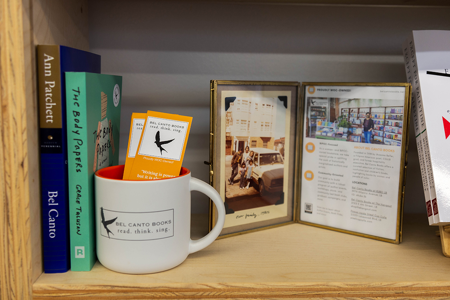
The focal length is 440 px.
**How far back from the lens is the framed vintage photograph located at (x=311, y=156)?**
0.51 meters

**What distance separates the green paperback book located at (x=88, y=153) from the camera?**
0.40 meters

**How much depth separates the navy blue hardcover book located at (x=56, y=147) from the printed information card located at (x=352, y=158)?**
0.10 meters

**Report the point-to-point distance between the white ceramic mug located at (x=147, y=221) and the printed information card located at (x=352, y=158).**
0.24 meters

**How far off is the green paperback book located at (x=88, y=153) from the navy blue hardcover book located at (x=56, y=147)?**
0.03 meters

**Say the depth of the white ceramic mug located at (x=147, y=221).**
0.39 meters

**What's the depth of the spot at pixel (x=439, y=83) in this frame?**
0.45 meters

**what is distance of the spot at pixel (x=16, y=188) to the camera**
0.37 meters

